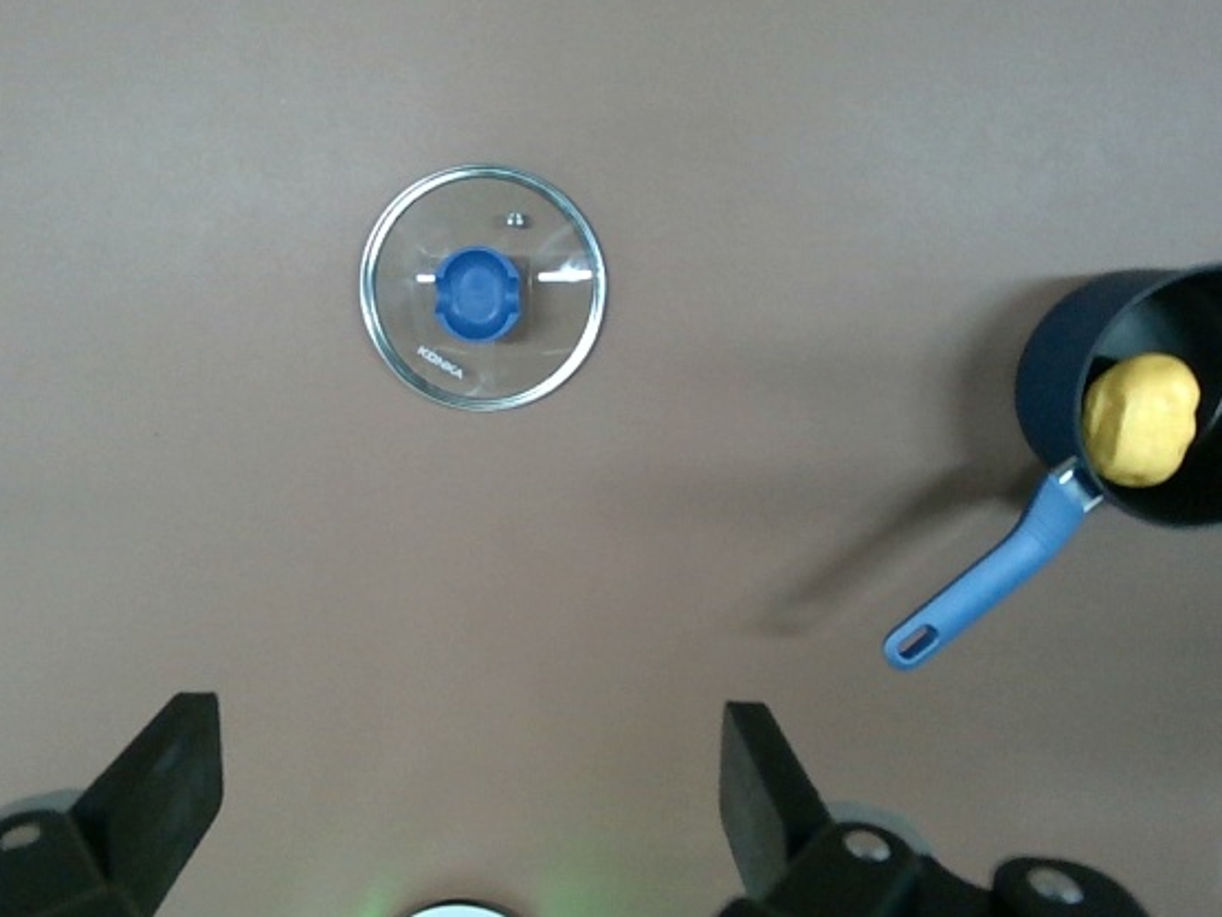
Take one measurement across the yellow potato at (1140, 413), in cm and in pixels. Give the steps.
Physical span ≈ 8.5 cm
Opposite edges: (1140, 357), (1140, 487)
Apparent span = 487 − 357 = 130 px
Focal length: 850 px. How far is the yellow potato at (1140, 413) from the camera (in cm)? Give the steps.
Distance = focal length × physical span ÷ apparent span = 850 × 8.5 ÷ 130 = 55.6 cm
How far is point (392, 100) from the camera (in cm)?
58.0
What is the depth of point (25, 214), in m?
0.597
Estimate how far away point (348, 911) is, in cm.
69.1
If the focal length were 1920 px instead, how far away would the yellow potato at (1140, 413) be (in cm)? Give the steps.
Distance = focal length × physical span ÷ apparent span = 1920 × 8.5 ÷ 130 = 125.5 cm
